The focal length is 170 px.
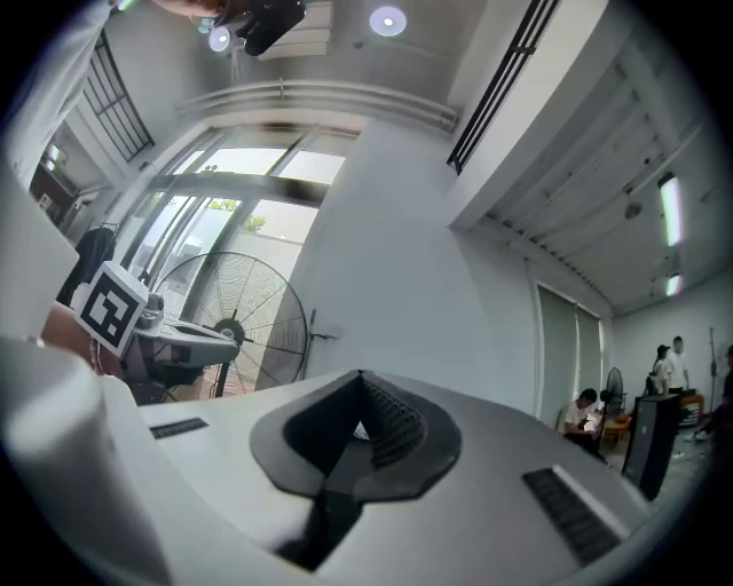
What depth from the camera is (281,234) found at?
156.0 centimetres

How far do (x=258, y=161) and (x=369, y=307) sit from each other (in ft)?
8.688

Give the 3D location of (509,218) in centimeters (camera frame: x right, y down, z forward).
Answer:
(151.0, -73.0, 143.6)

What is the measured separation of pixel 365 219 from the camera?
136.4 cm

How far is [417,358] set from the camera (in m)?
1.055

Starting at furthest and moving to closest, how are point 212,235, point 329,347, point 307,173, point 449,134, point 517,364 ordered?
point 449,134 → point 307,173 → point 212,235 → point 517,364 → point 329,347

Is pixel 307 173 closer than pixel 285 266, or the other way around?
pixel 285 266

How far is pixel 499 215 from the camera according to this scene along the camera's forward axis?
146.0 cm

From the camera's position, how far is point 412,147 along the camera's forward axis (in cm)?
197.5

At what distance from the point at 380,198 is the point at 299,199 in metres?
0.864

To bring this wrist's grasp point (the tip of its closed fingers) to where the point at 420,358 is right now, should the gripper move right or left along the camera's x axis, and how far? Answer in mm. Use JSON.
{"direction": "right", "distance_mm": 373}

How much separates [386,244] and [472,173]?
3.249ft

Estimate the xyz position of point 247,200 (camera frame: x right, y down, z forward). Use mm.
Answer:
(-1324, -982, 1622)

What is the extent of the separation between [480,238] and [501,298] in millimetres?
632

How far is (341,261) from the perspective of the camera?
1200mm

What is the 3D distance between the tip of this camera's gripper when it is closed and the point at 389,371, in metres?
1.023

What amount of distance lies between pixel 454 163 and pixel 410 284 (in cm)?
206.2

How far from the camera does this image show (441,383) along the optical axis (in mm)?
1019

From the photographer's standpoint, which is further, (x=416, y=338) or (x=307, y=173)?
(x=307, y=173)

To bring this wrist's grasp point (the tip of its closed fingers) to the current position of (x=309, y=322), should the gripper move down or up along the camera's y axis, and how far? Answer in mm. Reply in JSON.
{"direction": "down", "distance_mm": 157}

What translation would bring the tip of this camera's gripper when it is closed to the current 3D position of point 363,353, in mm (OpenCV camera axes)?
(-2, 348, 912)

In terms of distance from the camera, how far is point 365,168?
161.0 centimetres

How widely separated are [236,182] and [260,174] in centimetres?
31.1

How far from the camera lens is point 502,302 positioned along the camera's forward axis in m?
1.324

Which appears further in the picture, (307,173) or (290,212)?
(307,173)

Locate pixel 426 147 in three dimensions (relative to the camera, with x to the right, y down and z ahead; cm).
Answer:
(90.5, -206.8, 205.5)

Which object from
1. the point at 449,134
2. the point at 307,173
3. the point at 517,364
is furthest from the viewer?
the point at 449,134
